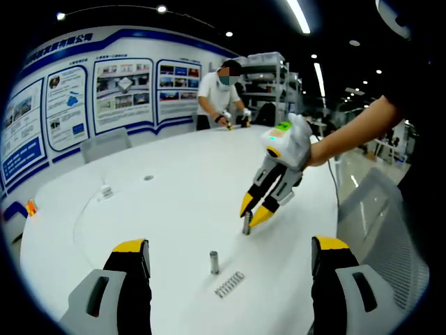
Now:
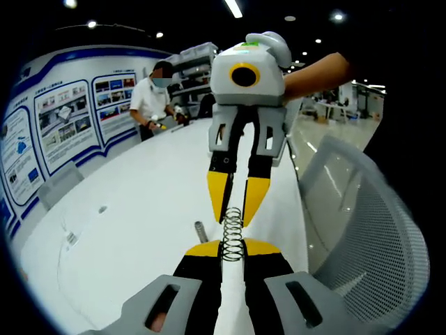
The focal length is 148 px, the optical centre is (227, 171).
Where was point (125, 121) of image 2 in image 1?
[183, 107]
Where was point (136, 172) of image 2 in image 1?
[189, 155]
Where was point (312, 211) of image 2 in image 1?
[343, 235]
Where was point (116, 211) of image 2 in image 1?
[163, 184]
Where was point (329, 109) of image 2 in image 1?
[380, 146]
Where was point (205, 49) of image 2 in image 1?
[272, 58]
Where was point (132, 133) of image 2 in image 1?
[188, 121]
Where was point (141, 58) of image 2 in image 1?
[209, 53]
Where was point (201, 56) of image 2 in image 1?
[268, 64]
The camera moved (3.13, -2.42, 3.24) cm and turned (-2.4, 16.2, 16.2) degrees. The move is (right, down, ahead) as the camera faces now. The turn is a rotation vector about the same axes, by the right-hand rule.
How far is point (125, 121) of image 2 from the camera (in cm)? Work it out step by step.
In image 1: (183, 107)
Lens distortion: too large to triangulate
Estimated depth ~ 192.2 cm
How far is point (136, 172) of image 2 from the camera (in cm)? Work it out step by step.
In image 1: (189, 155)
Lens distortion: too large to triangulate
Estimated depth ~ 60.0 cm
